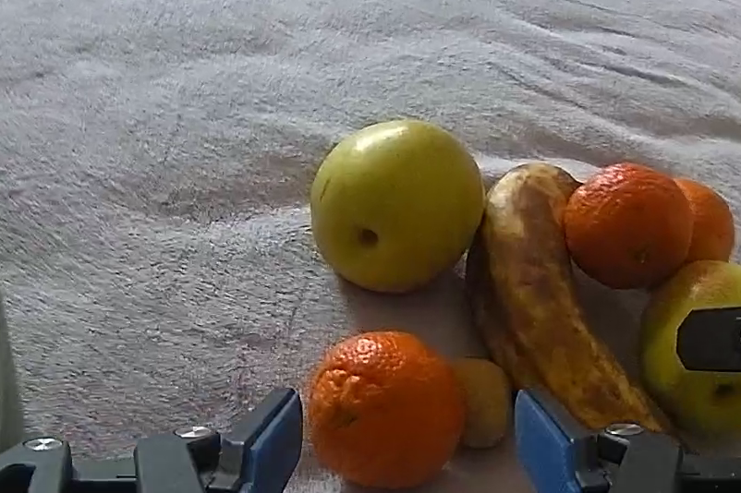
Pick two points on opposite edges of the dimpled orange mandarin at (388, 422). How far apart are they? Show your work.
True size ≈ 4.5 cm
Edges: (379, 330), (395, 489)
Apparent size = √((395 − 379)² + (489 − 330)²) = 160 px
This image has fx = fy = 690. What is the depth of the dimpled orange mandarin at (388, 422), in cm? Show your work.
Distance from the camera = focal length × true size / apparent size = 690 × 4.5 / 160 = 19.4 cm
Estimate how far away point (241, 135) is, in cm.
29.6
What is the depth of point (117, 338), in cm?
21.7
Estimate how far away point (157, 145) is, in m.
0.285
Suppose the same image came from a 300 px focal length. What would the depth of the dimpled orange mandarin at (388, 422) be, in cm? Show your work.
Distance from the camera = focal length × true size / apparent size = 300 × 4.5 / 160 = 8.4 cm
